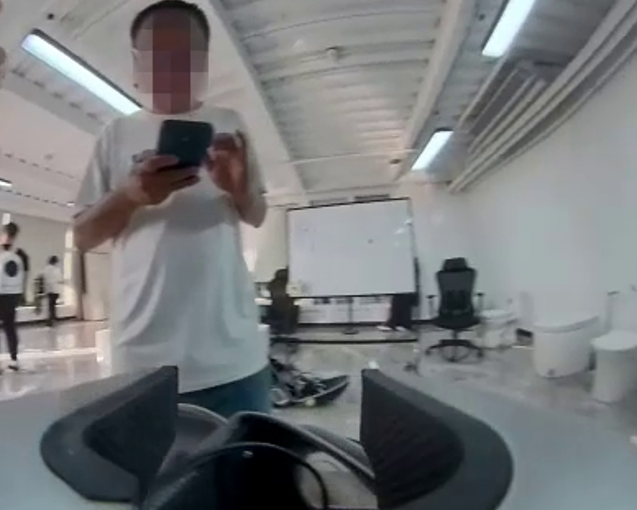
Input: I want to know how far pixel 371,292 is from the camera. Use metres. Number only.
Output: 2.342
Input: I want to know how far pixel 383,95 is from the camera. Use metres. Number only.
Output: 2.508
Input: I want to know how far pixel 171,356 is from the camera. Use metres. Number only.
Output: 0.418
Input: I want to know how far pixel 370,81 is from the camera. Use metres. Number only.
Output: 2.268
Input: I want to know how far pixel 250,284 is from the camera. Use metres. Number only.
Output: 0.597
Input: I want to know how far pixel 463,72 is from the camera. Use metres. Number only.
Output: 2.086
